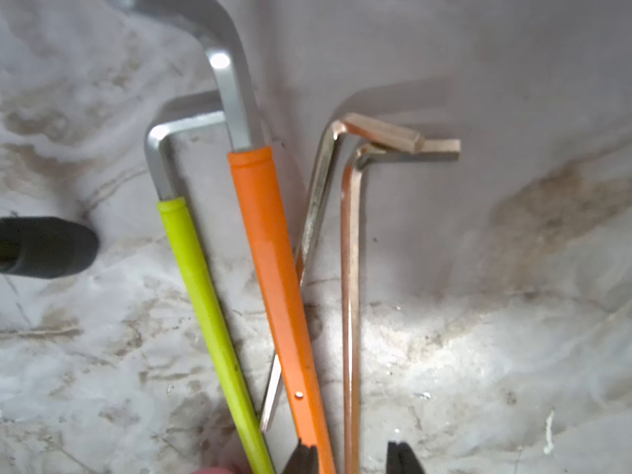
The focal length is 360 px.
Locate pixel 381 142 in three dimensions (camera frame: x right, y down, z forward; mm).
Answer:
(18, -24, 98)

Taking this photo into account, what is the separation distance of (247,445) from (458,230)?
0.110 metres

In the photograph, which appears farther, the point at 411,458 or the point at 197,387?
the point at 197,387

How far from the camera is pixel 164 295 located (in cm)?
13.5

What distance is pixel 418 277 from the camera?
10.8cm

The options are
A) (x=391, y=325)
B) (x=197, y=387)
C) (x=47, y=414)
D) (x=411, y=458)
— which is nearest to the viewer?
(x=411, y=458)

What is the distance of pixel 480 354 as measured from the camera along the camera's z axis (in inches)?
4.34

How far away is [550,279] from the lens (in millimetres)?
98

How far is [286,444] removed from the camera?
14.3cm

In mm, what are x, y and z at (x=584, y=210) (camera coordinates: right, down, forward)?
(73, -7, 90)

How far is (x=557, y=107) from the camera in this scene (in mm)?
85

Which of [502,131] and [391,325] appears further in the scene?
[391,325]

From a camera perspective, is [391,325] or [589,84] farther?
[391,325]

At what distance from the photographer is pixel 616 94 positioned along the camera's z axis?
81 mm

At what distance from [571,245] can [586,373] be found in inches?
1.66

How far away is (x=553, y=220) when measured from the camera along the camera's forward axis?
0.093 metres

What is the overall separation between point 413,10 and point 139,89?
80mm

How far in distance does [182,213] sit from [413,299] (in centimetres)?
7.6

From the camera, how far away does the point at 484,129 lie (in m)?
0.091

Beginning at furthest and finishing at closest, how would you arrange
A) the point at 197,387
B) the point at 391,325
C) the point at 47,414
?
1. the point at 47,414
2. the point at 197,387
3. the point at 391,325

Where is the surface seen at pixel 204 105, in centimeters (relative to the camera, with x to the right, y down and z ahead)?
(-3.1, -3.5, 11.0)

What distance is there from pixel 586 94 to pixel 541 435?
0.336 feet

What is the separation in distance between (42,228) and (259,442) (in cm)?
10.0
